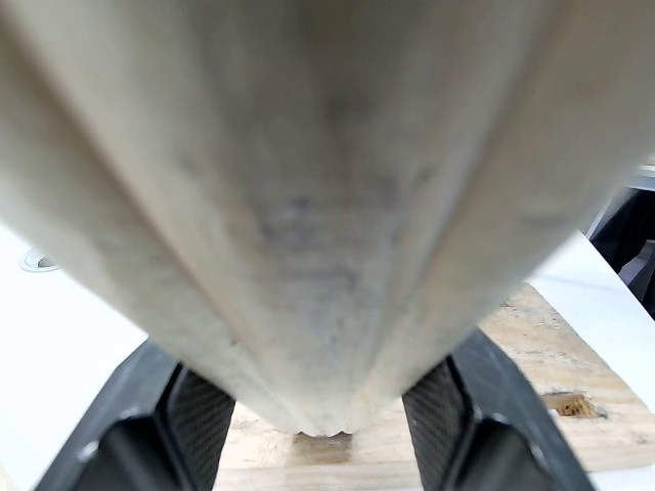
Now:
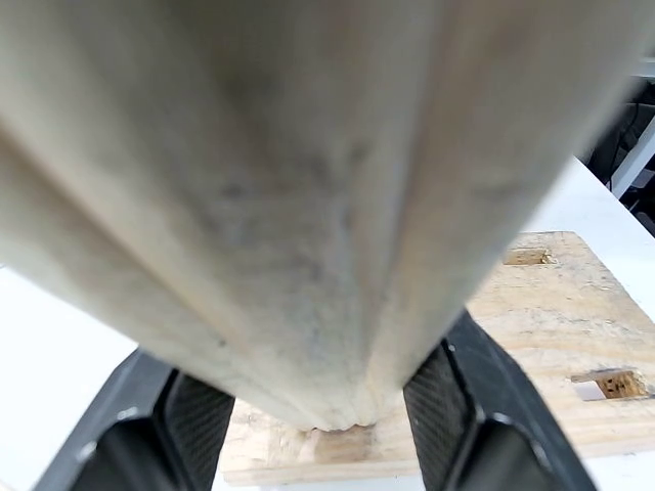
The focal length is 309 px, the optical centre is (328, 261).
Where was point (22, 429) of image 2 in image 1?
[17, 400]
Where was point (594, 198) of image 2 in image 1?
[623, 314]
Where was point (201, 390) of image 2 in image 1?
on the gripper
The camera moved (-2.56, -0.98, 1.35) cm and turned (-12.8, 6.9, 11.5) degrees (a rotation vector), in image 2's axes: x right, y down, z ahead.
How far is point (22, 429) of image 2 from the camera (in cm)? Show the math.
Same point in image 1: (17, 400)
Lens distortion: too large to triangulate
Depth by eye ≈ 16.4 cm
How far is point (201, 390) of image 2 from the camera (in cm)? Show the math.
Same point in image 1: it moves with the camera, so can't triangulate
Depth by eye ≈ 6.6 cm
